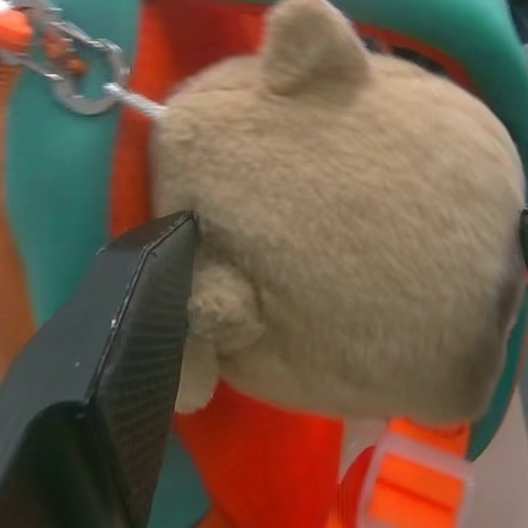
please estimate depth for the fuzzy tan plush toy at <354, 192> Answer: Somewhere near 9 centimetres.
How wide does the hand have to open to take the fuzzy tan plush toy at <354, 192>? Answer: Roughly 7 centimetres.
